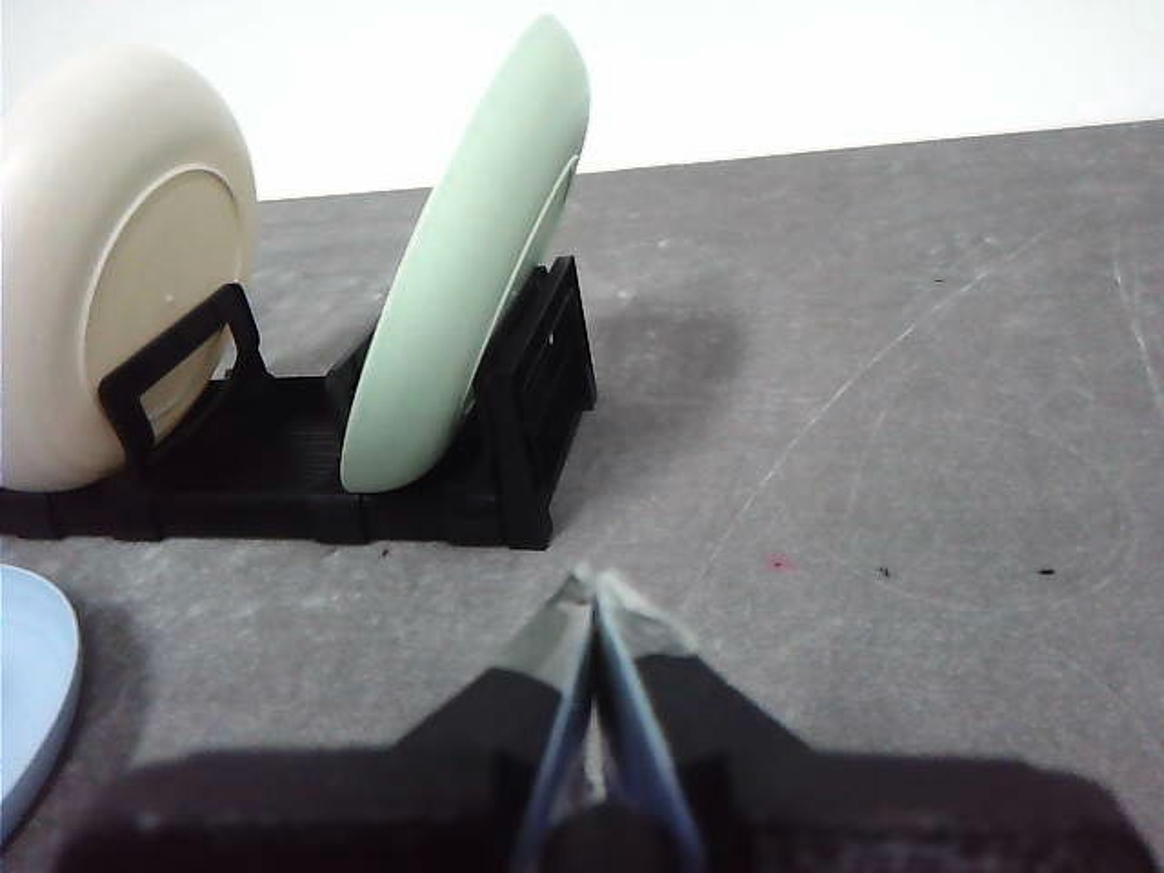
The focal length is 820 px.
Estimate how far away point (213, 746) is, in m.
0.27
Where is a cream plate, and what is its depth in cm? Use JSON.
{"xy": [108, 237], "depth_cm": 30.2}
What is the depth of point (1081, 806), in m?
0.05
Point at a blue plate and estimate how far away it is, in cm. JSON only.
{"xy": [28, 684], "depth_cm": 29.0}
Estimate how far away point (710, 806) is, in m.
0.06
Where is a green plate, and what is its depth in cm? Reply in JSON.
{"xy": [464, 273], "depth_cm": 24.2}
